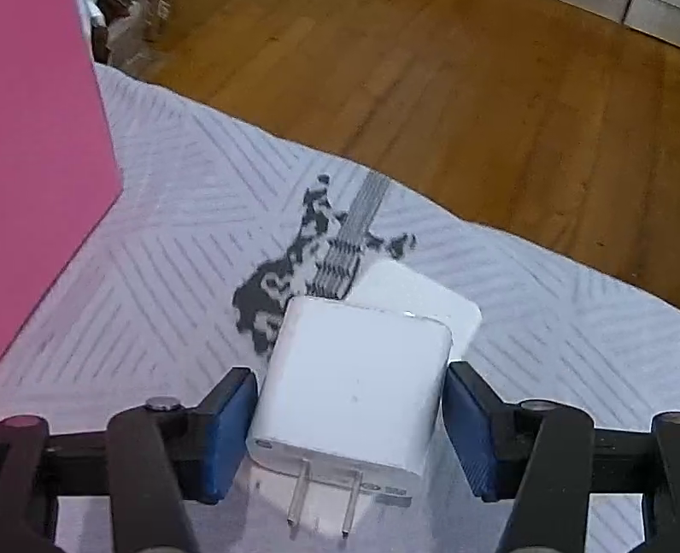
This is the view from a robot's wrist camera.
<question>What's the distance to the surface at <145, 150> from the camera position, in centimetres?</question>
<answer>In camera coordinates, the surface at <145, 150> has a depth of 23.6 cm.</answer>
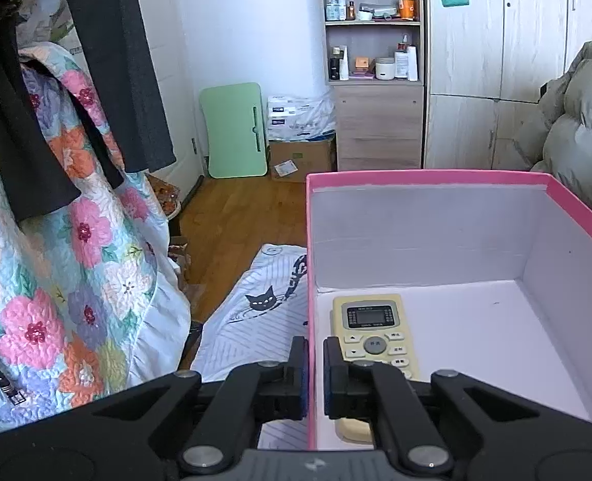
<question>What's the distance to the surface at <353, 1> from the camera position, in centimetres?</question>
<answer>In camera coordinates, the surface at <353, 1> has a depth of 176.4 cm.</answer>
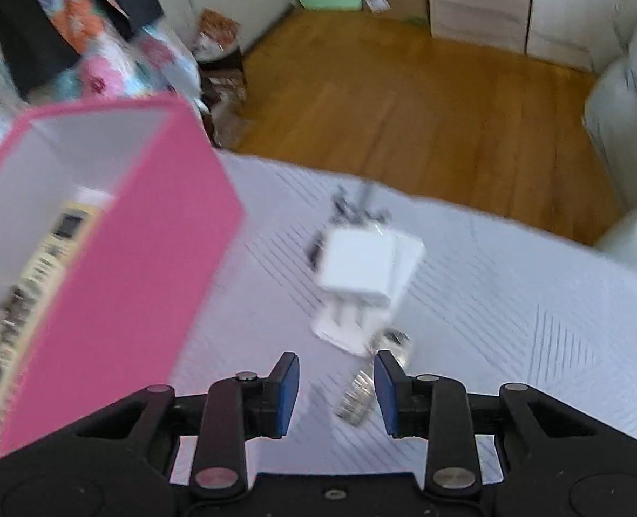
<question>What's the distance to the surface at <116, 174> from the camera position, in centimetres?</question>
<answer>In camera coordinates, the surface at <116, 174> has a depth of 31.2 cm.</answer>
